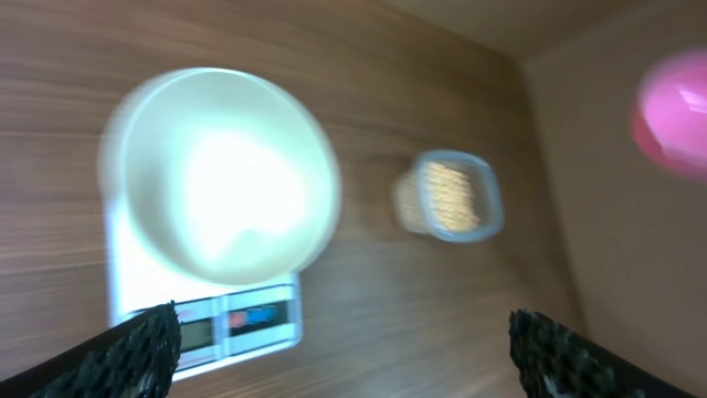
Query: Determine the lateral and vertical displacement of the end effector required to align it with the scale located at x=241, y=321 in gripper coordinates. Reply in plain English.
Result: The sideways and vertical offset from the gripper's axis to the scale located at x=241, y=321 is 102 millimetres left and 168 millimetres down.
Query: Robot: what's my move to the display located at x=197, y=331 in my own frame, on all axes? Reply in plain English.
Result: To land the fingertips on the display located at x=197, y=331, translate the gripper 131 millimetres left, 158 millimetres down and 149 millimetres forward.
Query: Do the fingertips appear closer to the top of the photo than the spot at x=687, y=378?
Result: Yes.
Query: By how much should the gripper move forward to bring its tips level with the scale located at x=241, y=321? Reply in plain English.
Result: Depth-wise, along the approach, the scale located at x=241, y=321 lies in front of the fingers by 171 millimetres.
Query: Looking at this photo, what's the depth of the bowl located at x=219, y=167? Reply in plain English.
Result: The distance between the lens and the bowl located at x=219, y=167 is 320 millimetres.
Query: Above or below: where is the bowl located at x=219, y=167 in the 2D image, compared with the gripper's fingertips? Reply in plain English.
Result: The bowl located at x=219, y=167 appears above the gripper's fingertips in the 2D image.
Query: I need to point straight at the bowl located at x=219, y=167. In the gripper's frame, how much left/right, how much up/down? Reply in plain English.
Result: The sideways and vertical offset from the gripper's axis to the bowl located at x=219, y=167 is 121 millimetres left and 43 millimetres down.
